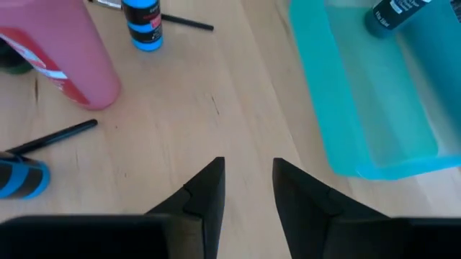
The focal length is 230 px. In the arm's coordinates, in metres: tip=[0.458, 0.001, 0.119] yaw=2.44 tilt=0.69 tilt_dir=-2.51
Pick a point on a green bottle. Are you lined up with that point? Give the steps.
Green bottle: pixel (15, 65)
Going straight down, the gripper lands at: (215, 185)
Error right in the picture ~ -0.188 m
Error up in the picture ~ 0.102 m
Picture right, in the arm's axes = (cos(yaw), sin(yaw)) = (cos(2.44), sin(2.44)) = (-0.764, 0.645)
Picture up, in the arm's axes = (-sin(yaw), cos(yaw)) = (-0.645, -0.764)
Move = error right * picture right + error up * picture up = -0.188 * (-0.764, 0.645) + 0.102 * (-0.645, -0.764) = (0.078, -0.199) m
Goal = tip + move = (0.458, 0.001) + (0.078, -0.199) = (0.536, -0.198) m
Length of the move = sqrt(0.078**2 + (-0.199)**2) = 0.214 m
Lined up (within 0.02 m)? 0.214 >= 0.02, so no
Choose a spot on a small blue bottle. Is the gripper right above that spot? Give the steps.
Small blue bottle: pixel (146, 28)
Going straight down, the gripper lands at: (215, 185)
Error right in the picture ~ -0.075 m
Error up in the picture ~ 0.142 m
Picture right, in the arm's axes = (cos(yaw), sin(yaw)) = (cos(2.44), sin(2.44)) = (-0.764, 0.645)
Picture up, in the arm's axes = (-sin(yaw), cos(yaw)) = (-0.645, -0.764)
Move = error right * picture right + error up * picture up = -0.075 * (-0.764, 0.645) + 0.142 * (-0.645, -0.764) = (-0.034, -0.157) m
Goal = tip + move = (0.458, 0.001) + (-0.034, -0.157) = (0.424, -0.156) m
Length of the move = sqrt((-0.034)**2 + (-0.157)**2) = 0.161 m
Lined up (within 0.02 m)? 0.161 >= 0.02, so no
